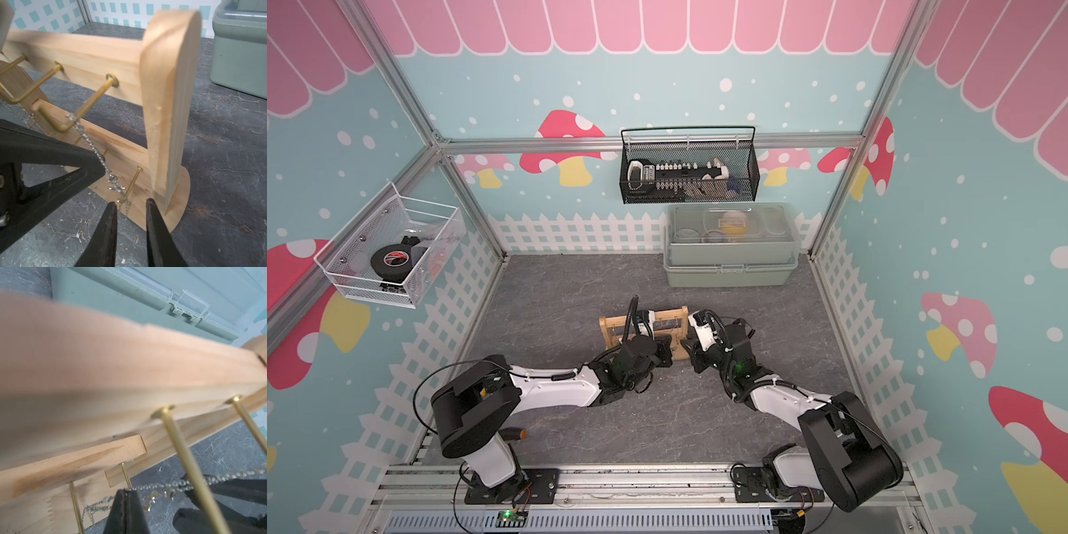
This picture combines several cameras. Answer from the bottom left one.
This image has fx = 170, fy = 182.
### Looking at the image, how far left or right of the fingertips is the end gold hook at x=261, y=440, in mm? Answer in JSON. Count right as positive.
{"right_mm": 47}

